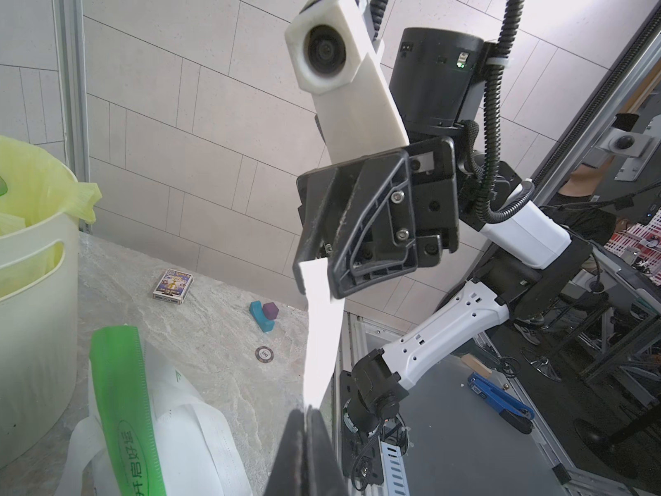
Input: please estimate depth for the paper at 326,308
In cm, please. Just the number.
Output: 12.2
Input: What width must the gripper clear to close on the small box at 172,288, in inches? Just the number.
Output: 2.5
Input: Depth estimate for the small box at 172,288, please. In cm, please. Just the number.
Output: 62.5
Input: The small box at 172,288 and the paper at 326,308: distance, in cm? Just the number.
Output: 59.2
